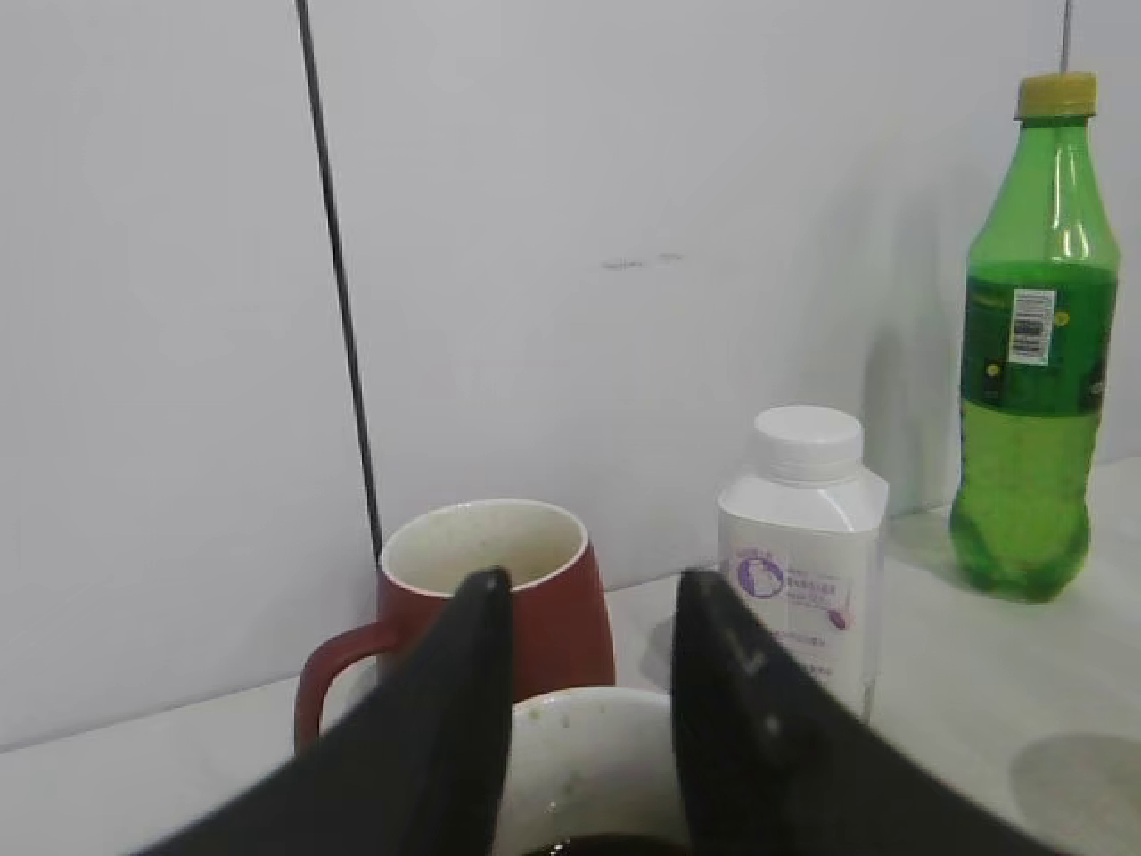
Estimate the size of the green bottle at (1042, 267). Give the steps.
Physical size ≈ 23.4 cm
Opposite edges: (1008, 597), (1063, 73)
Size in pixels = √((1063 - 1008)² + (597 - 73)²) = 527 px
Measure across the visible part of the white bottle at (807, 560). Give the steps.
Physical size ≈ 5.5 cm
Opposite edges: (721, 556), (881, 565)
Size in pixels = √((881 - 721)² + (565 - 556)²) = 160 px
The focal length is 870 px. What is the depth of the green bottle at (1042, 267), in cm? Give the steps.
Depth = focal length × physical size / size in pixels = 870 × 23.4 / 527 = 38.6 cm
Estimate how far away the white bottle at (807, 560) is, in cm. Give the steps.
Depth = focal length × physical size / size in pixels = 870 × 5.5 / 160 = 29.9 cm
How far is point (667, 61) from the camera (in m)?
0.394
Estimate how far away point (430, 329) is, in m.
0.387
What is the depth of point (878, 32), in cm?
42.9
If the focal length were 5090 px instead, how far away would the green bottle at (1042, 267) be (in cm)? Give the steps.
Depth = focal length × physical size / size in pixels = 5090 × 23.4 / 527 = 226.0 cm
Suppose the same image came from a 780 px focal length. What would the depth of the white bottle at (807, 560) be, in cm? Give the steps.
Depth = focal length × physical size / size in pixels = 780 × 5.5 / 160 = 26.8 cm
